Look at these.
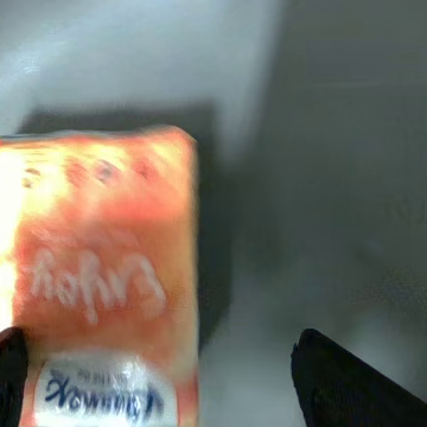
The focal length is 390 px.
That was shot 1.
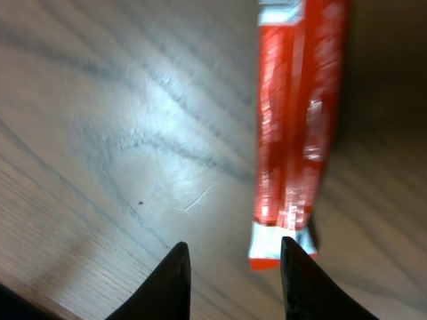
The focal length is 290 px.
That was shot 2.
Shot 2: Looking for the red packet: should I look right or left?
right

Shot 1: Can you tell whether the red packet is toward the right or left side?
left

